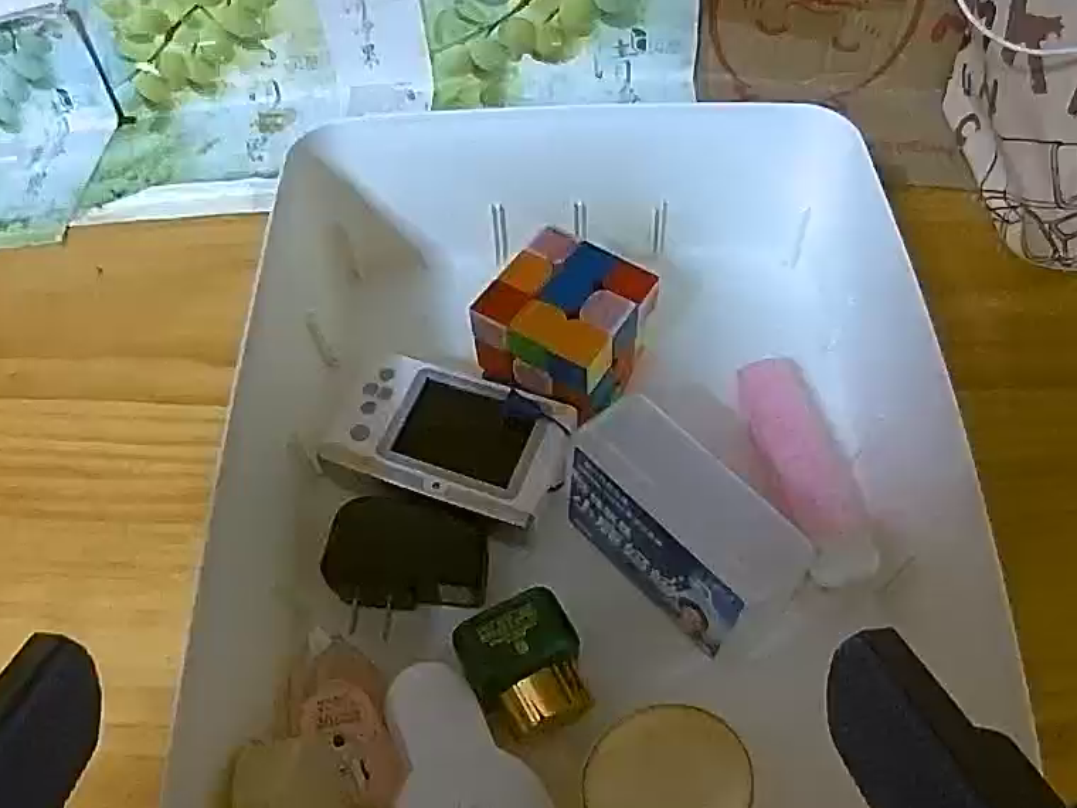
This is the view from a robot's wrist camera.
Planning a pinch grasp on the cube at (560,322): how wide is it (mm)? about 60 mm
